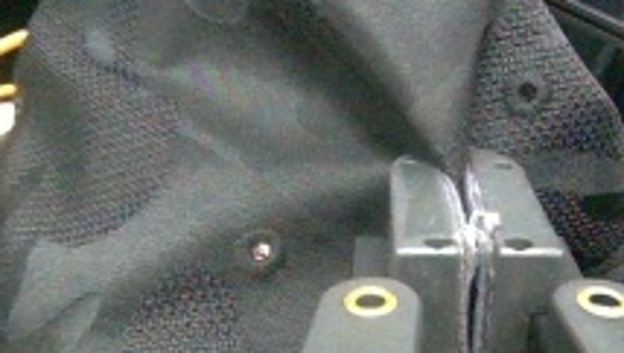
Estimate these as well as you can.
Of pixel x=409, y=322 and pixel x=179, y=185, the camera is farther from pixel x=179, y=185.
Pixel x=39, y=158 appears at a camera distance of 12.1 centimeters.
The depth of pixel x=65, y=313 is 10.8 centimeters.
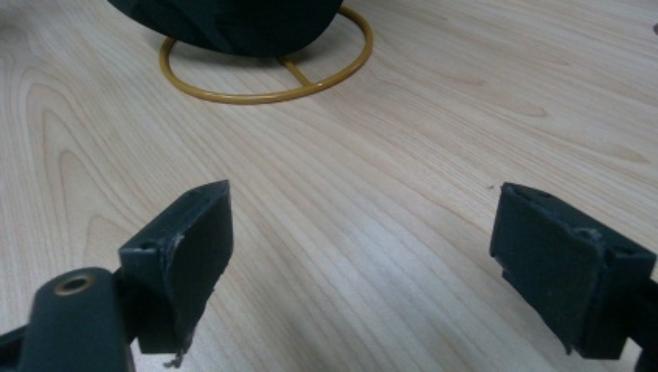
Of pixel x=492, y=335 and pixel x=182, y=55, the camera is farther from pixel x=182, y=55.
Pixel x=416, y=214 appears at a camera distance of 15.1 centimeters.
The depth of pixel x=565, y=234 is 6.8 centimeters.
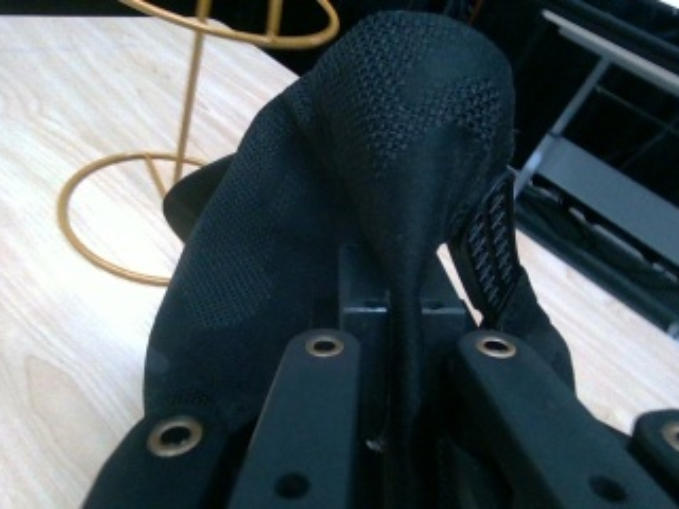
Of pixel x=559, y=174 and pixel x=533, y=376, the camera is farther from pixel x=559, y=174.
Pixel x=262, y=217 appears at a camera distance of 11.8 centimeters.
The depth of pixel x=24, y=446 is 22.1 centimeters.
